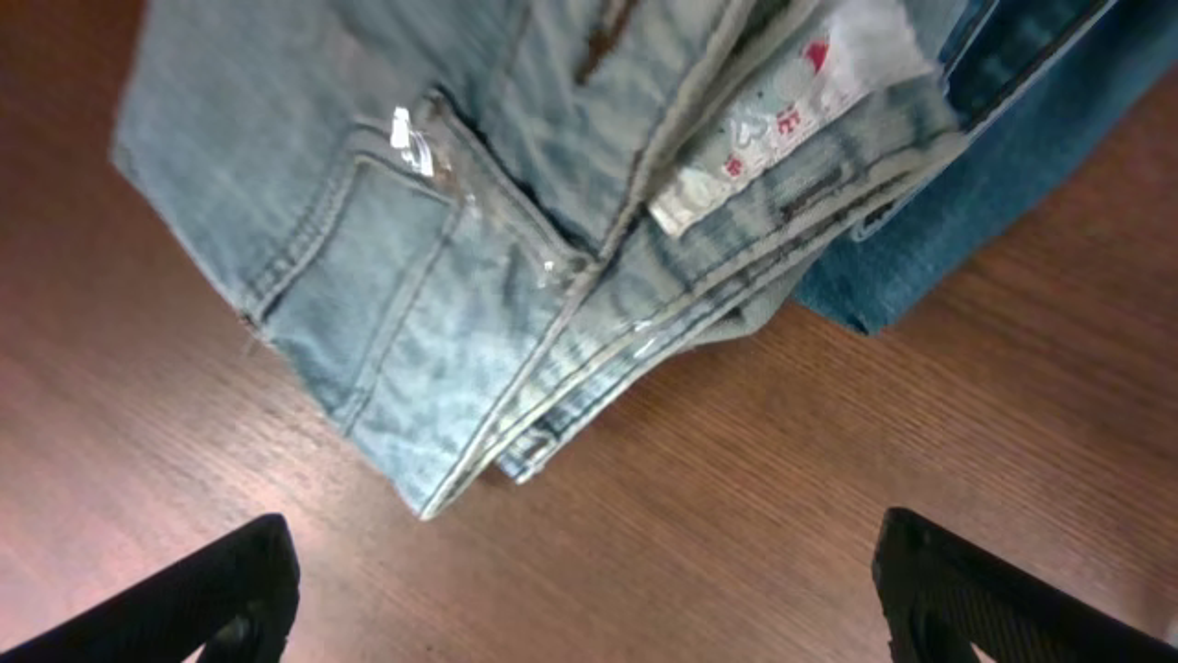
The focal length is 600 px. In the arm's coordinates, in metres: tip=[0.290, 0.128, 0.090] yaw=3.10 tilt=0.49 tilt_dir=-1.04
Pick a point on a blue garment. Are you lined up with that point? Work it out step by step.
Blue garment: at (873, 275)
Going straight down, the gripper lands at: (674, 426)
Offset right in the image ≈ 0.053 m
Offset up in the image ≈ 0.046 m
Image right, in the arm's axes = (cos(yaw), sin(yaw)) = (cos(3.10), sin(3.10)) = (-0.999, 0.042)
Image up, in the arm's axes = (-sin(yaw), cos(yaw)) = (-0.042, -0.999)
Move = offset right · image right + offset up · image up = 0.053 · (-0.999, 0.042) + 0.046 · (-0.042, -0.999) = (-0.055, -0.044) m
Goal = tip + move = (0.290, 0.128) + (-0.055, -0.044) = (0.235, 0.084) m
Distance to move = √((-0.055)² + (-0.044)²) = 0.070 m
Lined up (within 0.02 m)? 0.070 ≥ 0.02, so no
